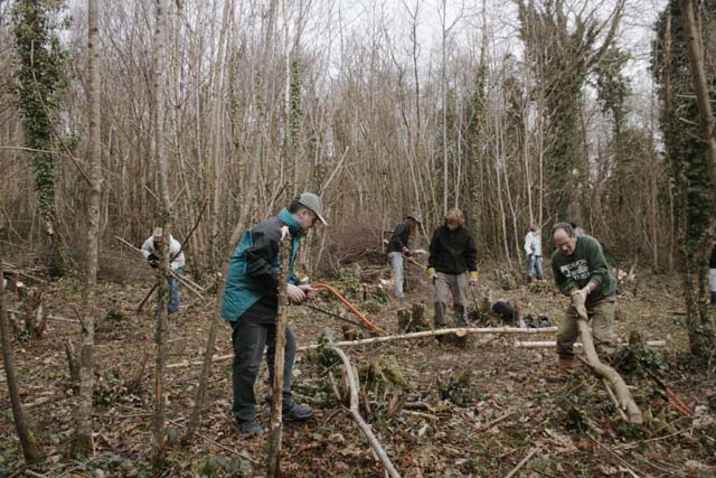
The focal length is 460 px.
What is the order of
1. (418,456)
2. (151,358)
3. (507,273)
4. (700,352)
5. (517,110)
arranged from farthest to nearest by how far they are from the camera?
(517,110) → (507,273) → (151,358) → (700,352) → (418,456)

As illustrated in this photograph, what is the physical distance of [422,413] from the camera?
421 cm

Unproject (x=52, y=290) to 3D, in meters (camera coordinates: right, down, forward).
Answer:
(-6.80, 1.14, 10.28)

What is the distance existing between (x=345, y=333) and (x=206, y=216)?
7380 millimetres

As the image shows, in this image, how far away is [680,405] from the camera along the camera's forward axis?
13.6ft

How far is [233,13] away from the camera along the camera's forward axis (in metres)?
9.41

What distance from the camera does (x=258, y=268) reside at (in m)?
3.51

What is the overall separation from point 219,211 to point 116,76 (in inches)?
238

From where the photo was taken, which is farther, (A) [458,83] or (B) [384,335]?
(A) [458,83]

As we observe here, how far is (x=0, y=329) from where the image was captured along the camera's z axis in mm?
2893

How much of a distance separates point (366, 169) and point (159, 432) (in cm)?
1554

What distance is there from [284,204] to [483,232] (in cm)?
1067

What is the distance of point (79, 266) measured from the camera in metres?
11.9

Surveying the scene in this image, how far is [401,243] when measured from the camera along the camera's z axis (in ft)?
32.4

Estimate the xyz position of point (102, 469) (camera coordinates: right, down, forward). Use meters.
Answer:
(-1.75, 1.57, 3.16)

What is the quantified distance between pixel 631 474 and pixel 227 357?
4227 millimetres

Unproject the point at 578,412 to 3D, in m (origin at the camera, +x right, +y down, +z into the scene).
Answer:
(1.87, 1.47, 3.91)

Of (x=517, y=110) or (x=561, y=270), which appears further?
(x=517, y=110)

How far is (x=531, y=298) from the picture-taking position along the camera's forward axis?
11.8 meters

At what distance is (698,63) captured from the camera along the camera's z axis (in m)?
2.87

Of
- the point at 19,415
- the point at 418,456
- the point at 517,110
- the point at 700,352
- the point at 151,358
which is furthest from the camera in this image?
the point at 517,110

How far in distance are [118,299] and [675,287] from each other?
49.8 feet
